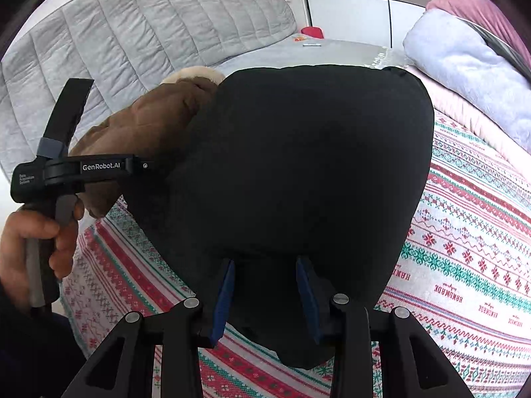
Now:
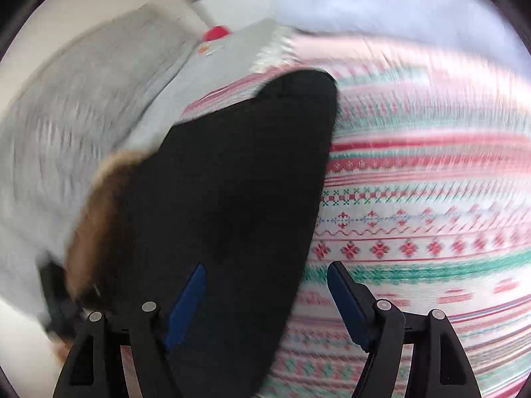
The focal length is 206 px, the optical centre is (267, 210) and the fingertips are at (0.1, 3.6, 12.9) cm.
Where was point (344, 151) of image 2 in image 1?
[433, 169]
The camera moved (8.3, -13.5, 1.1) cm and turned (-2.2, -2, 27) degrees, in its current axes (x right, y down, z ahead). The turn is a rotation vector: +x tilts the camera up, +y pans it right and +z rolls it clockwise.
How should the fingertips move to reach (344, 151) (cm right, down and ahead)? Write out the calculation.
Match in image 1: (433, 169)
Lens distortion: too large to triangulate
Depth by eye ≈ 22.5 cm
Right of the camera ≈ 9.2 cm
Down from the camera ≈ -6.9 cm
From the fingertips = (right, down, depth) - fingertips = (9.2, -6.9, 22.5) - (0.1, 3.6, 12.9) = (9.1, -10.5, 9.6) cm
Between the fingers? no
